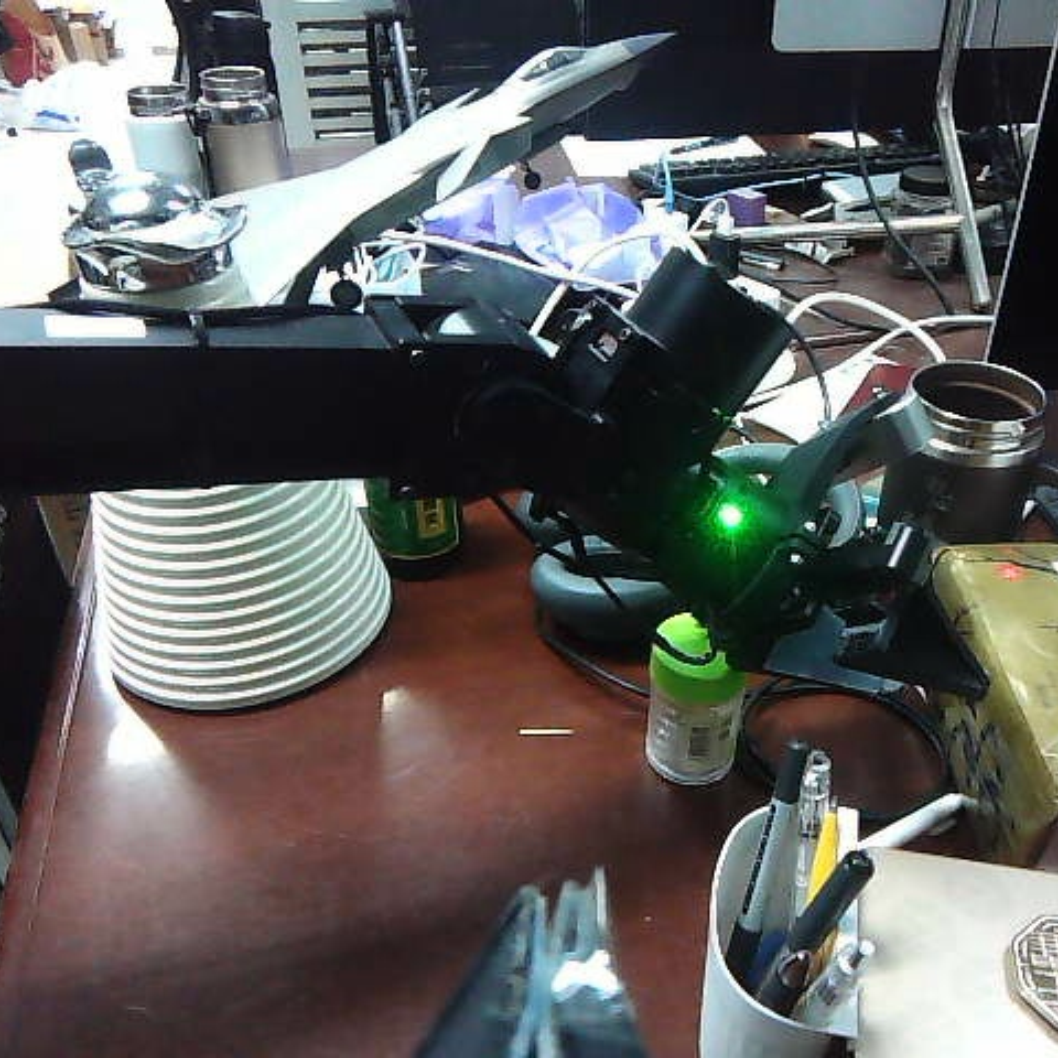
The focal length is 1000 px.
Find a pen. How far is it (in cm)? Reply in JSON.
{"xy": [814, 924], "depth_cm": 32.3}
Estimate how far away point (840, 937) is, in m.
0.350
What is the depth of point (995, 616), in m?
0.507
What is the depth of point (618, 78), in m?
0.692
